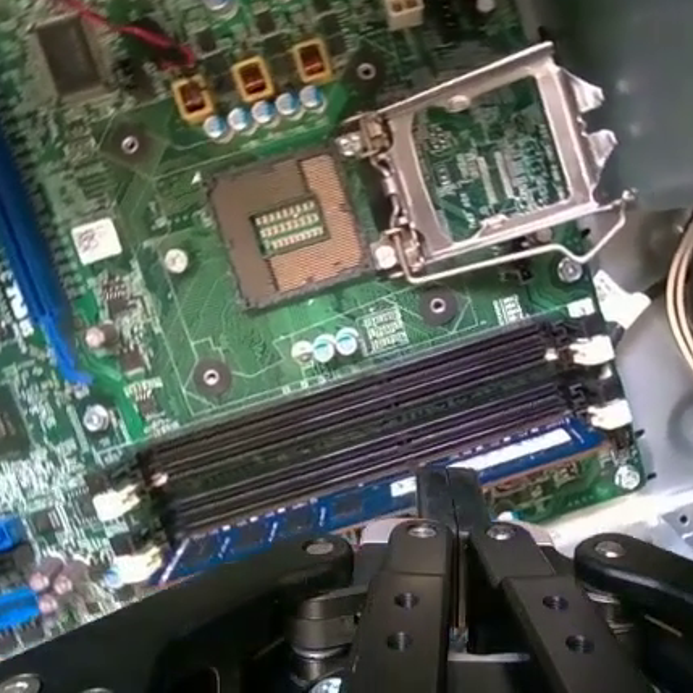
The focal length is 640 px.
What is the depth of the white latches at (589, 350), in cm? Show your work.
True size ~ 1.2 cm
Opposite edges: (571, 354), (613, 347)
Size in pixels = sqrt((613 - 571)**2 + (354 - 347)**2) = 43 px
Depth = focal length * true size / size in pixels = 640 * 1.2 / 43 = 17.9 cm
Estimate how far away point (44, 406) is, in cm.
20.1
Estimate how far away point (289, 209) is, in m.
0.20
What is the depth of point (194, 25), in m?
0.19
